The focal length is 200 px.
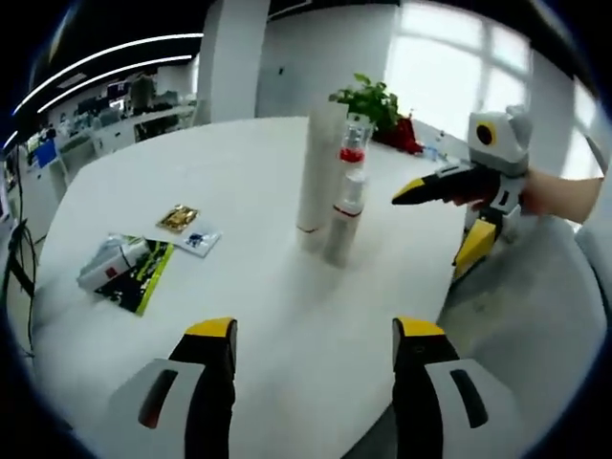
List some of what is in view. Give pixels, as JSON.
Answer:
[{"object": "green-and-black packet", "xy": [127, 270]}]

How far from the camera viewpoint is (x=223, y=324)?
0.292 feet

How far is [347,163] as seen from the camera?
0.789 feet

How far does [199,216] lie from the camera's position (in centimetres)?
30.1

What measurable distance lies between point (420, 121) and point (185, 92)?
199.87 inches

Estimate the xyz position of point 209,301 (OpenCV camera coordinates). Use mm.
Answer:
(-110, 80, 192)

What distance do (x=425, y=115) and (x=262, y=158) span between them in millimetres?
2186

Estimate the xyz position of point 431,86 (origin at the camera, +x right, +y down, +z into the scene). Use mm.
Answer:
(1359, -1586, 1547)

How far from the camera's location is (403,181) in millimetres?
565

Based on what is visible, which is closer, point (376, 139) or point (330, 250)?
point (330, 250)

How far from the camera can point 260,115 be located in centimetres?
330.4

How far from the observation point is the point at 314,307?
0.692 ft

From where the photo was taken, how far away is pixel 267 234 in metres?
0.293

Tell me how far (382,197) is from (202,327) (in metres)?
0.443

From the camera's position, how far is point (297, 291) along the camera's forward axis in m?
0.225

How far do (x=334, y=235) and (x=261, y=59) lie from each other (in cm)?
407.5

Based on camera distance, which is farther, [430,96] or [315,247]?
[430,96]
